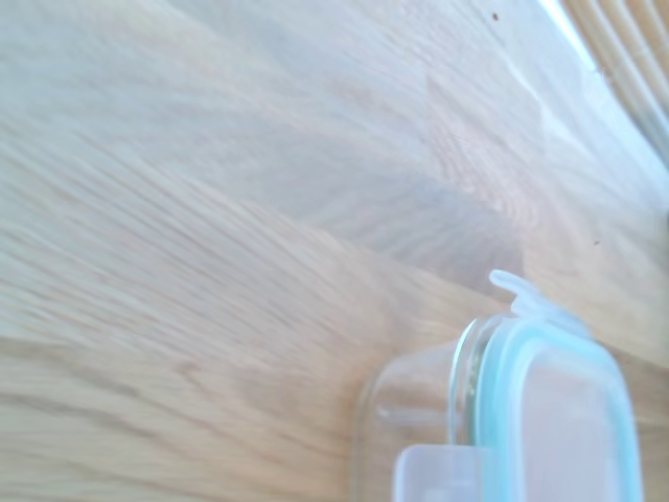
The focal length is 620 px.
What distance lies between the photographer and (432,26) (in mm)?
326

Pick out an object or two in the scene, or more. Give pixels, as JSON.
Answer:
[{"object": "lid", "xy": [554, 419]}]

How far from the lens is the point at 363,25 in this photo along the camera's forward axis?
0.27 metres

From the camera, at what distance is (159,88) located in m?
0.17

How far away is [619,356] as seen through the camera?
481 millimetres

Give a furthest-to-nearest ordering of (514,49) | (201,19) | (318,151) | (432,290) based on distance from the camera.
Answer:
(514,49), (432,290), (318,151), (201,19)

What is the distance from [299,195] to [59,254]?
9.0 cm

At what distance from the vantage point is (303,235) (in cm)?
21.3

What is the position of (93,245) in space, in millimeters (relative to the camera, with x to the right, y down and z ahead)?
(-59, -2, 150)

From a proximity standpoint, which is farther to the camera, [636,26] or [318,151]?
[636,26]

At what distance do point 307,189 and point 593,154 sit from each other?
391 mm

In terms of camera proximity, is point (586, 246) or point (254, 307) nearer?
point (254, 307)

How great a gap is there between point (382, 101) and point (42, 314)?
0.17 metres

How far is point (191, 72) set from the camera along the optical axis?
0.610 feet

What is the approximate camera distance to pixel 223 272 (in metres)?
0.18

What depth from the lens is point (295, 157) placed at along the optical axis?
217 mm

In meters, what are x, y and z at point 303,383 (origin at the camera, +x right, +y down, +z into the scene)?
(-0.013, 0.041, 0.199)

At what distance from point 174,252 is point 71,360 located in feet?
0.13
